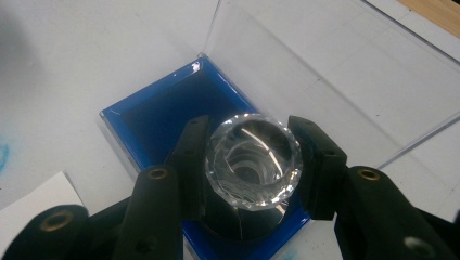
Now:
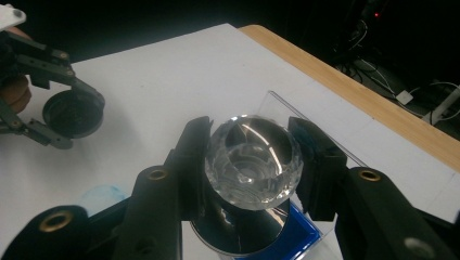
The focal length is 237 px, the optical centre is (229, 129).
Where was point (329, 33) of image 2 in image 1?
out of view
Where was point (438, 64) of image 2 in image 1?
out of view
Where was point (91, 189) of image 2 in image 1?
out of view
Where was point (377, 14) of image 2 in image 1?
out of view
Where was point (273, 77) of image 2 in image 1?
out of view
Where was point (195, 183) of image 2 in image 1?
on the gripper
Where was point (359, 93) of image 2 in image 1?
out of view
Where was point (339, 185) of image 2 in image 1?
on the gripper
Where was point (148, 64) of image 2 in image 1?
out of view
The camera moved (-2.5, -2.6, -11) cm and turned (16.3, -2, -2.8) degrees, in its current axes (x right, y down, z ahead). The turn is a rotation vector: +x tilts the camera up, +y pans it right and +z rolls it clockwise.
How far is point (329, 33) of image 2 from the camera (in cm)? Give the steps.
Same point in image 1: out of view, so can't triangulate
Depth ≈ 145.5 cm
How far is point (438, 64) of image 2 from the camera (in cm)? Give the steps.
Same point in image 1: out of view, so can't triangulate
Depth ≈ 142.9 cm
